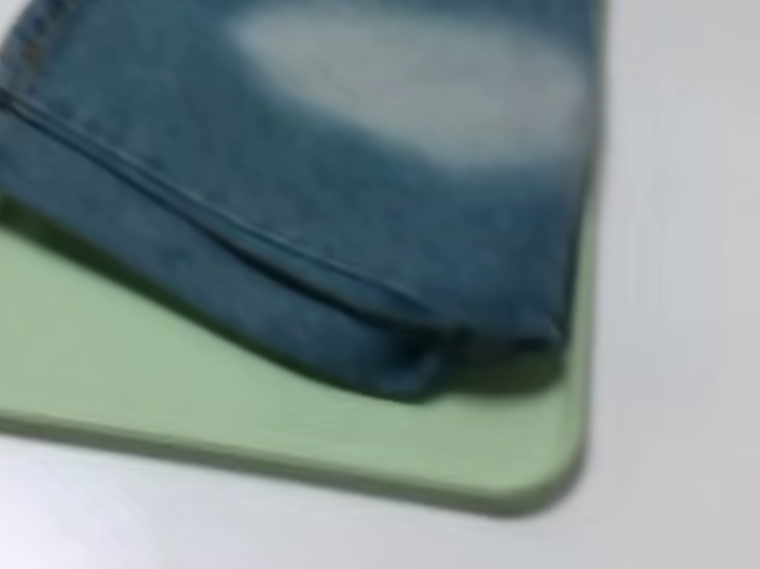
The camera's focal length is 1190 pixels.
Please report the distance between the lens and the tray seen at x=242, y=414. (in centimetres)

About 43 cm from the camera.

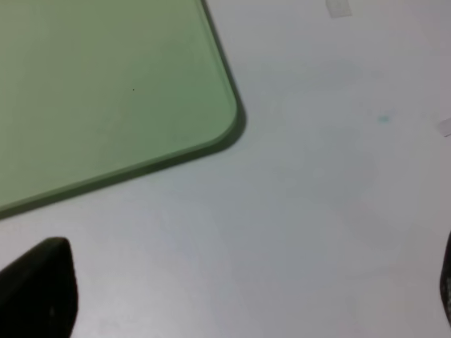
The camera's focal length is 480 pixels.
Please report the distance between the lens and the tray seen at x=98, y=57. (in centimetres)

About 38 cm from the camera.

